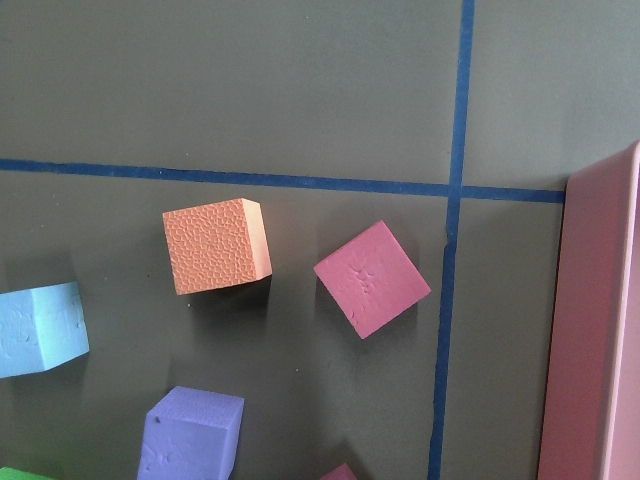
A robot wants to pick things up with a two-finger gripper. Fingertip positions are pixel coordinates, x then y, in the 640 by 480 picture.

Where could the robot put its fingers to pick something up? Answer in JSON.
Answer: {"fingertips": [[217, 301], [224, 188]]}

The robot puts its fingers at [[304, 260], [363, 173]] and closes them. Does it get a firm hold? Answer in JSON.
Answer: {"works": false, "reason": "slips"}

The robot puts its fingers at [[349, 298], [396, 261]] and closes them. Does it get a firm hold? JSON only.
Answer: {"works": false, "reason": "too_narrow"}

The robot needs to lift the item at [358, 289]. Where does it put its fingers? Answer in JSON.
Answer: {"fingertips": [[326, 305], [414, 244]]}

